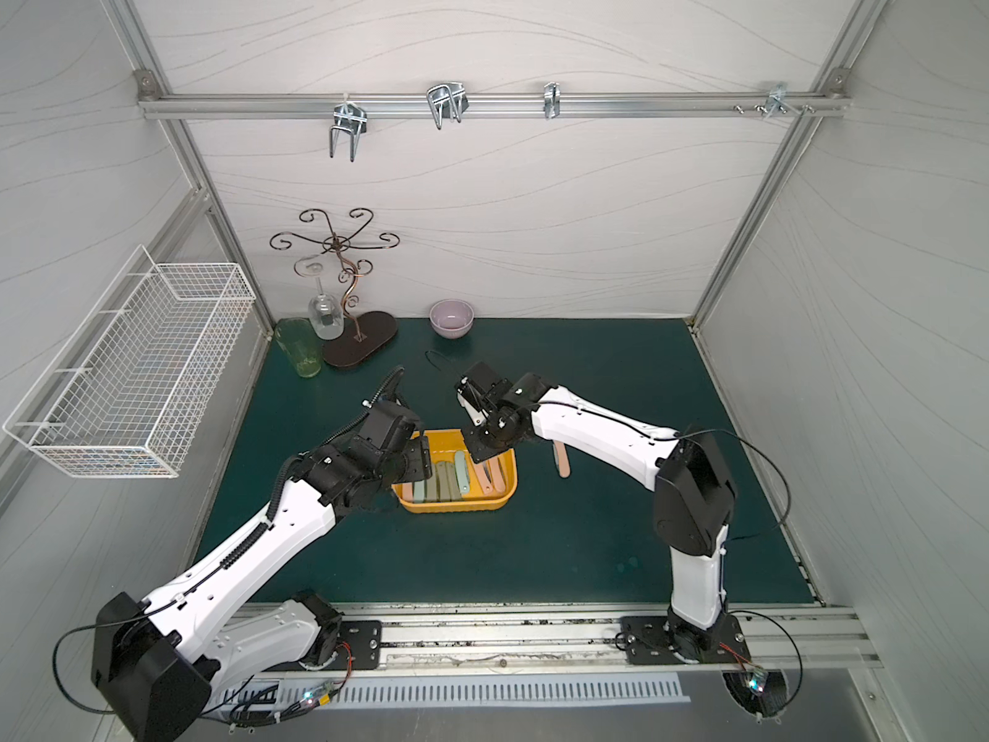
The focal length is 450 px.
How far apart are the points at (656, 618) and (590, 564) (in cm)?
13.3
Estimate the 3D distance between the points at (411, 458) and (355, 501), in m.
0.176
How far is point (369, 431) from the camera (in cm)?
58.7
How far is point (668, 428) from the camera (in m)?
0.538
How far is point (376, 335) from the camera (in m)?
1.191
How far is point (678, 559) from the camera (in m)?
0.580
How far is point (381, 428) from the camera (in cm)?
58.3
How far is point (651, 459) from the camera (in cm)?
50.6
